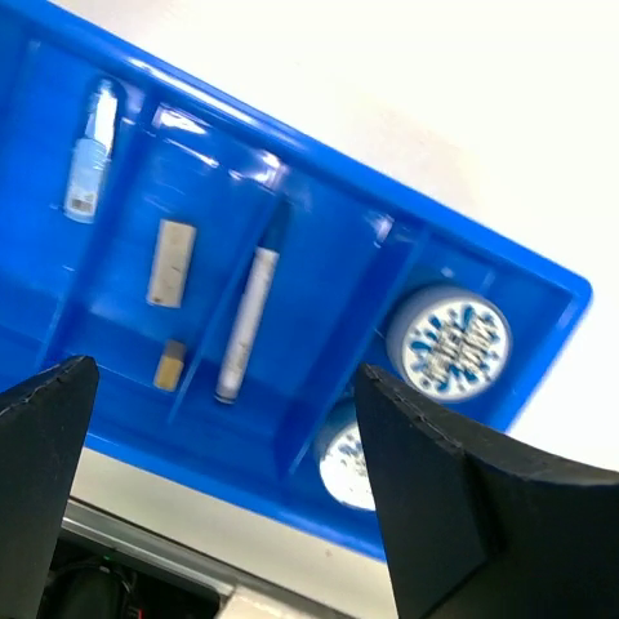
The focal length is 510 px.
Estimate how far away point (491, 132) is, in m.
0.319
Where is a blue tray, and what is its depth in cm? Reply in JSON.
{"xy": [552, 277], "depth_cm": 25.8}
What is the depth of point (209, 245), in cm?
32.8
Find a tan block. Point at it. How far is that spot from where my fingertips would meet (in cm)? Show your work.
Where the fingertips would meet: pixel (221, 371), depth ≈ 14.9 cm
Tan block: pixel (169, 365), depth ≈ 32.2 cm
Ahead = object depth − fingertip depth = 32.2 − 14.9 = 17.3 cm
Right of the fingertips ≈ -4.0 cm
Down from the fingertips ≈ 1.6 cm
Distance = √(ahead² + right² + down²) = √(17.3² + (-4.0)² + 1.6²) = 17.8 cm
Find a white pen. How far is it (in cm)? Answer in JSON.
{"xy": [245, 323], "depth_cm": 32.9}
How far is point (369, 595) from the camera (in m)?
0.418
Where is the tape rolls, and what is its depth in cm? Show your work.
Location: (449, 338)
Opposite edges: (395, 314), (500, 372)
Span in pixels = √((500 − 395)² + (372 − 314)²) = 120 px
True span ≈ 6.7 cm
Depth = focal length × true span / span in pixels = 510 × 6.7 / 120 = 28.5 cm
